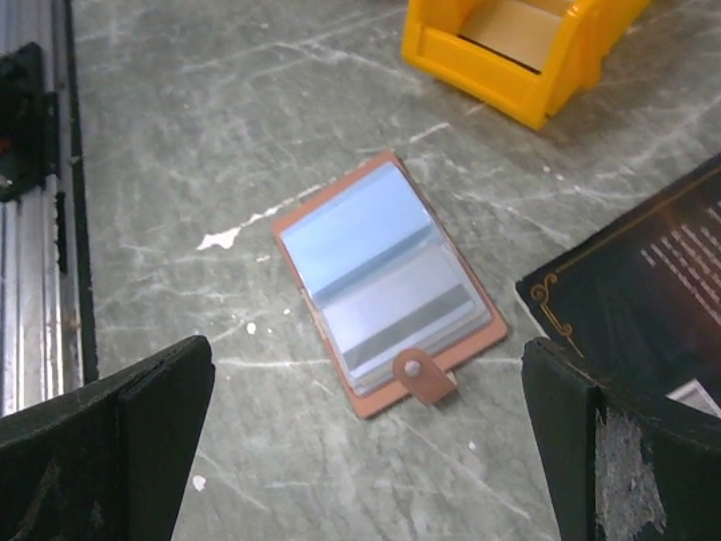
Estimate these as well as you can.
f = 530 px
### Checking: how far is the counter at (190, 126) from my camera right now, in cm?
47.3 cm

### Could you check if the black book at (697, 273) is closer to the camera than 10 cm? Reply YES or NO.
NO

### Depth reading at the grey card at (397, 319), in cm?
32.5 cm

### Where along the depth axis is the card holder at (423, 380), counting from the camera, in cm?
28.6 cm

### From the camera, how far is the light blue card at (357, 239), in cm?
35.5 cm

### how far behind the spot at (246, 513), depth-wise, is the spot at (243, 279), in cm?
6.5 cm

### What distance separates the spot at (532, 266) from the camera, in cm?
31.5 cm

